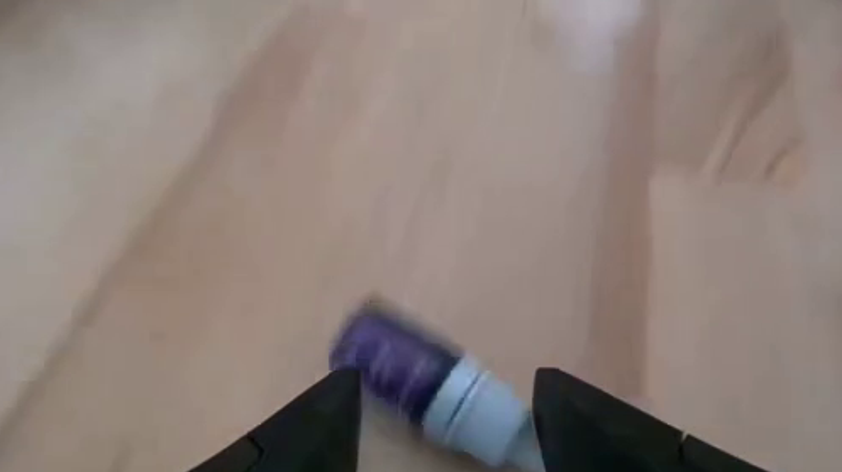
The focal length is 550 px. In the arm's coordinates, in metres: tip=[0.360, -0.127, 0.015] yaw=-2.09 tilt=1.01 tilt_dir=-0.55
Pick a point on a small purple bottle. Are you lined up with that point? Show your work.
Small purple bottle: at (431, 381)
Going straight down, the gripper lands at: (448, 409)
Offset right in the picture: about -0.003 m
Offset up in the picture: about 0.005 m
Picture right, in the arm's axes = (cos(yaw), sin(yaw)) = (cos(-2.09), sin(-2.09)) = (-0.496, -0.868)
Picture up, in the arm's axes = (-sin(yaw), cos(yaw)) = (0.868, -0.496)
Move = offset right * picture right + offset up * picture up = -0.003 * (-0.496, -0.868) + 0.005 * (0.868, -0.496) = (0.006, 0.000) m
Goal = tip + move = (0.360, -0.127) + (0.006, 0.000) = (0.366, -0.127) m
Distance to move = sqrt(0.006^2 + 0.000^2) = 0.006 m
Lined up (within 0.02 m)? 0.006 < 0.02, so yes
